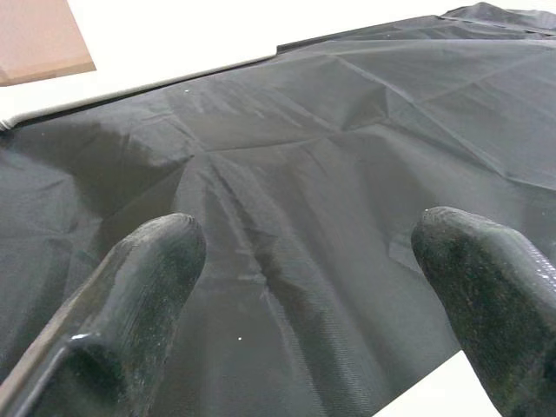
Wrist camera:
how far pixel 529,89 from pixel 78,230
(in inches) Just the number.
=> 17.7
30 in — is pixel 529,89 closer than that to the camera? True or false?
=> true
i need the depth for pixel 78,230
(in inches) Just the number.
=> 10.1
